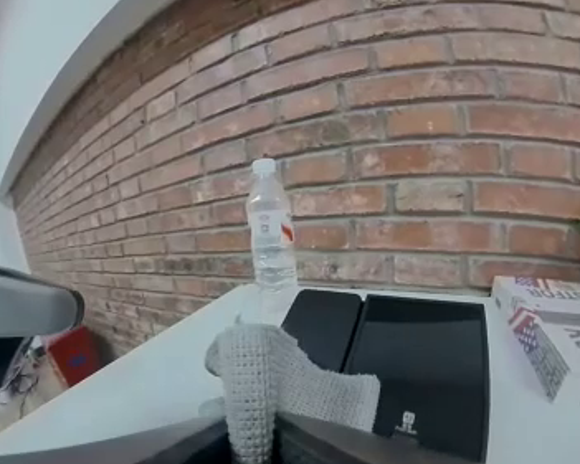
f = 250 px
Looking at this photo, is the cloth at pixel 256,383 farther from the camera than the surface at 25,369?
no

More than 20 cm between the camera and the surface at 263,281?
yes

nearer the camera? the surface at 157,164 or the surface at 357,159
It looks like the surface at 357,159 is nearer.

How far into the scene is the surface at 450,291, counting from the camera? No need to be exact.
It's 38 cm away.

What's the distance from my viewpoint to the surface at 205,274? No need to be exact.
59 cm or so.

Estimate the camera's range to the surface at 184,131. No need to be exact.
The camera is 55 cm from the surface at 184,131.

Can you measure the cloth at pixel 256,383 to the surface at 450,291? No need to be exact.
They're about 42 cm apart.

